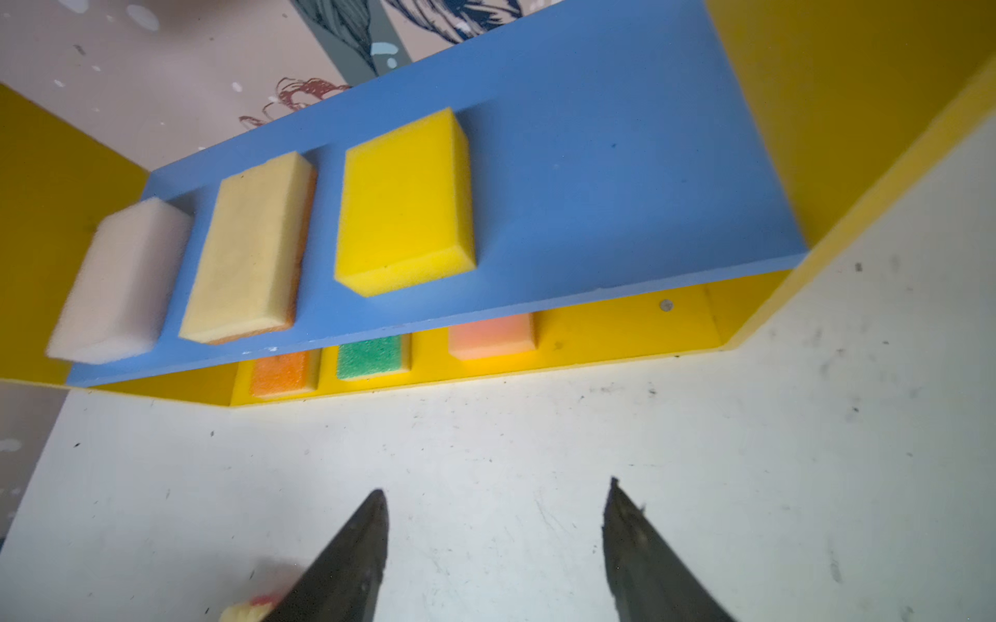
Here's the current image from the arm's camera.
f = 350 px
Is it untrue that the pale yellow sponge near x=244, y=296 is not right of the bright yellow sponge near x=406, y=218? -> no
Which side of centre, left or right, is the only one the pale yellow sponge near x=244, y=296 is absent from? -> right
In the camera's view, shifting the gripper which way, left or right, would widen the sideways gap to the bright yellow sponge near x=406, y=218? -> right
